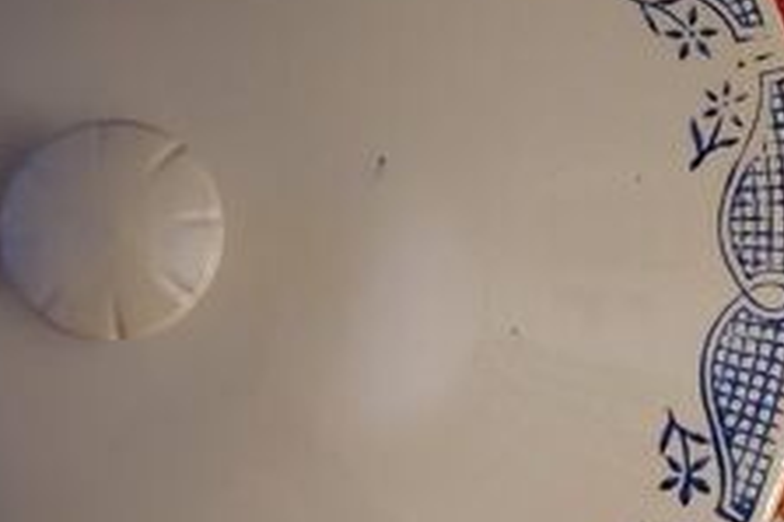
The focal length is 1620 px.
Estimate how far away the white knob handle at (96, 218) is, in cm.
24.7
